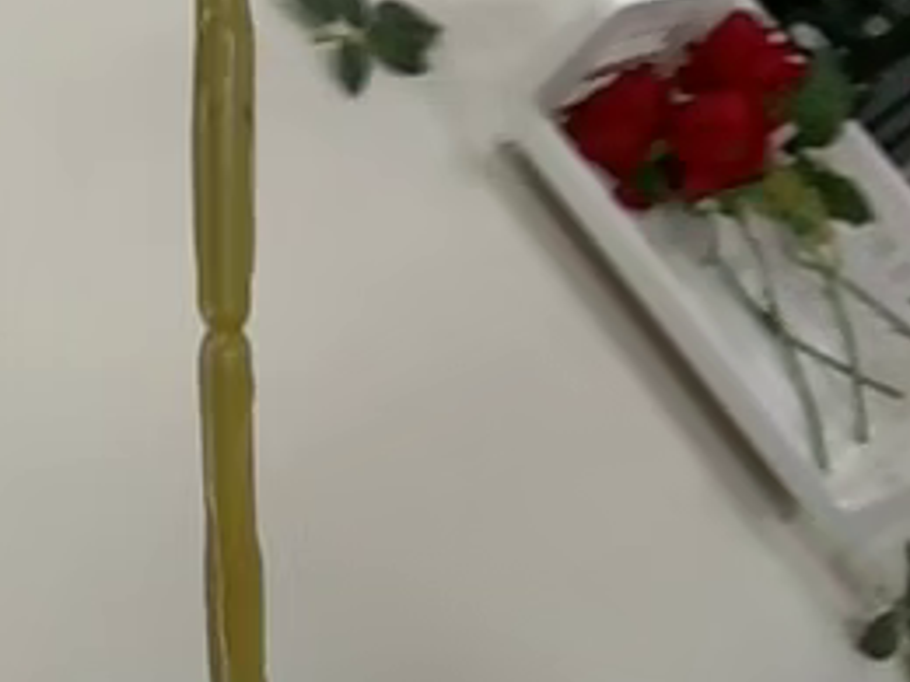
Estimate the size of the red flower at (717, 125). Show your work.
Actual span ≈ 6.8 cm
Edge pixels: (707, 90), (735, 188)
Span in the image = √((735 - 707)² + (188 - 90)²) = 102 px
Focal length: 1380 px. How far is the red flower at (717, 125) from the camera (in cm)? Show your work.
Distance = focal length × actual span / span in the image = 1380 × 6.8 / 102 = 92.0 cm
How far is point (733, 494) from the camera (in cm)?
84.0
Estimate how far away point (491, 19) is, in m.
1.032
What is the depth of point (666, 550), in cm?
76.1
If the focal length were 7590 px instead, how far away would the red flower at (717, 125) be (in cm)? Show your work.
Distance = focal length × actual span / span in the image = 7590 × 6.8 / 102 = 506.0 cm
